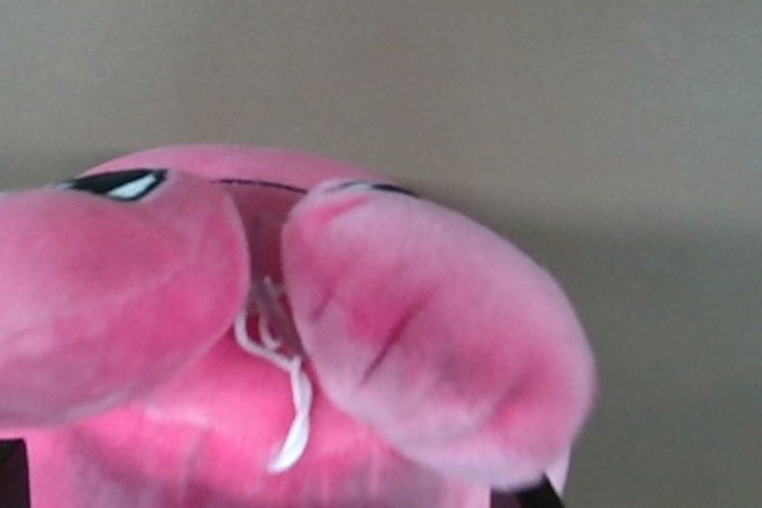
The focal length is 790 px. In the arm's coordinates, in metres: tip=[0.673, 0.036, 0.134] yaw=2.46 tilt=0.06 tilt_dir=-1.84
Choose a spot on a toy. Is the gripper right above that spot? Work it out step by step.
Toy: pixel (271, 372)
Where the gripper would land: (277, 414)
Error right in the image ≈ 0.000 m
Error up in the image ≈ 0.010 m
Image right, in the arm's axes = (cos(yaw), sin(yaw)) = (cos(2.46), sin(2.46)) = (-0.777, 0.630)
Image up, in the arm's axes = (-sin(yaw), cos(yaw)) = (-0.630, -0.777)
Move = error right × image right + error up × image up = 0.000 × (-0.777, 0.630) + 0.010 × (-0.630, -0.777) = (-0.006, -0.008) m
Target = tip + move = (0.673, 0.036) + (-0.006, -0.008) = (0.667, 0.028) m
Length of the move = √((-0.006)² + (-0.008)²) = 0.010 m
Lined up (within 0.02 m)? 0.010 < 0.02, so yes
